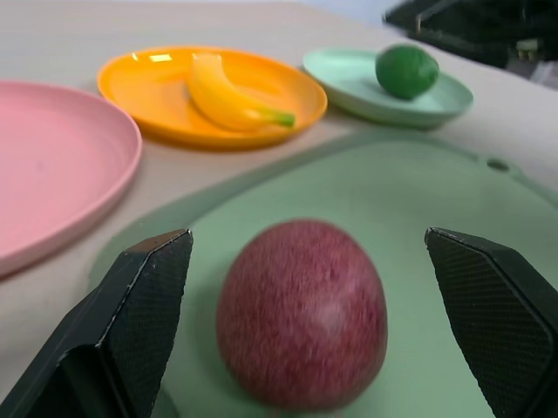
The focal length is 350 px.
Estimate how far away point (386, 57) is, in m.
0.372
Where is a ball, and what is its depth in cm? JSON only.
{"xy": [302, 314], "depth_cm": 9.2}
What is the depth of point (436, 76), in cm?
36.8
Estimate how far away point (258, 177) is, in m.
0.231
